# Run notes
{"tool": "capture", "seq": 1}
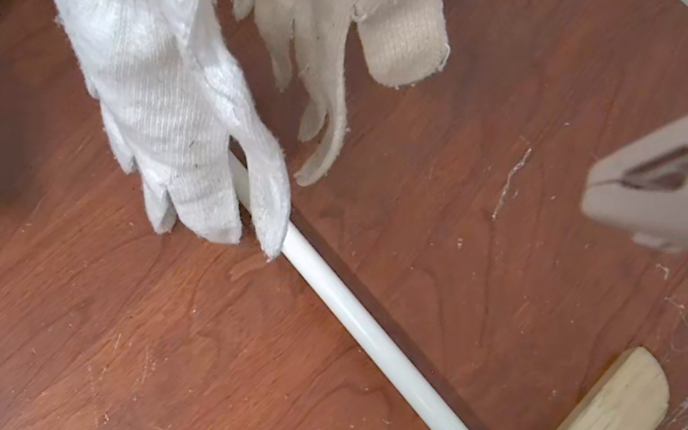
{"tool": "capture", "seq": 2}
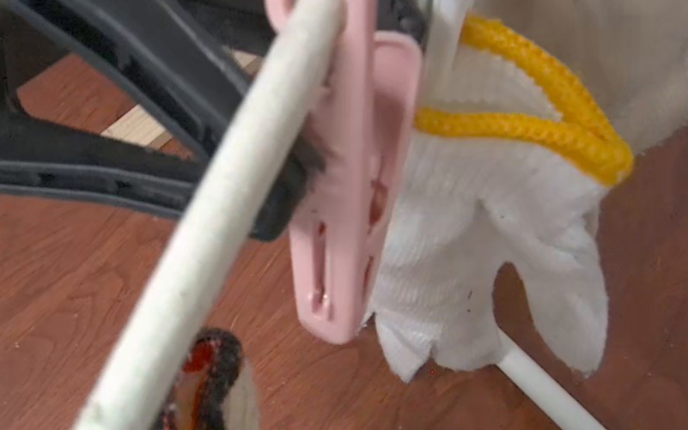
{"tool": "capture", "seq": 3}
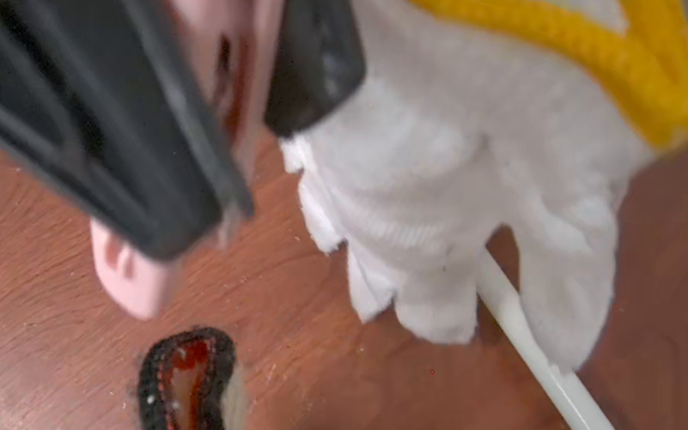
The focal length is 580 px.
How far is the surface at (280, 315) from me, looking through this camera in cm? 27.9 cm
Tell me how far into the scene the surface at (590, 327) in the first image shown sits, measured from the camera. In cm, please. 35.2 cm
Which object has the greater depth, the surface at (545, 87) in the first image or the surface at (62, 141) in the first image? the surface at (545, 87) in the first image
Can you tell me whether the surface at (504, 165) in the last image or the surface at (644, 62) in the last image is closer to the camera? the surface at (644, 62) in the last image
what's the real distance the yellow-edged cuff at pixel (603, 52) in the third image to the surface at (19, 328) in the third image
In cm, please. 27.3 cm
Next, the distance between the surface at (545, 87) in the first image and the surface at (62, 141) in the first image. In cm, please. 29.6 cm
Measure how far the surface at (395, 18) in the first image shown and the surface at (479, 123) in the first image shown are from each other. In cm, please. 14.0 cm
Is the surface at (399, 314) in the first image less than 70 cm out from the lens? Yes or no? yes
